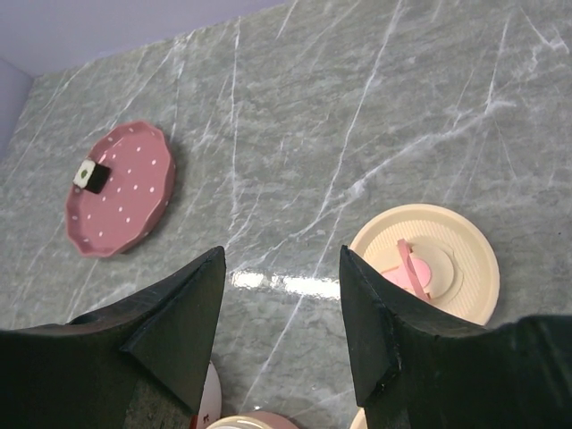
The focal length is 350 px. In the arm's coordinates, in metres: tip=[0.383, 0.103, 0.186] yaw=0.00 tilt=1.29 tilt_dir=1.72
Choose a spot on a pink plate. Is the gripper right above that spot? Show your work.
Pink plate: at (110, 221)
Going straight down, the gripper lands at: (381, 303)
Gap right in the image ~ -0.349 m
Gap up in the image ~ 0.121 m
Image right, in the arm's axes = (cos(yaw), sin(yaw)) = (cos(0.00), sin(0.00)) = (1.000, 0.000)
Image up, in the arm's axes = (-sin(yaw), cos(yaw)) = (0.000, 1.000)
Move = gap right * image right + gap up * image up = -0.349 * (1.000, 0.000) + 0.121 * (0.000, 1.000) = (-0.349, 0.121) m
Target = tip + move = (0.383, 0.103) + (-0.349, 0.121) = (0.034, 0.224) m
Length of the move = sqrt((-0.349)**2 + 0.121**2) = 0.369 m
Lined up (within 0.02 m)? 0.369 >= 0.02, so no
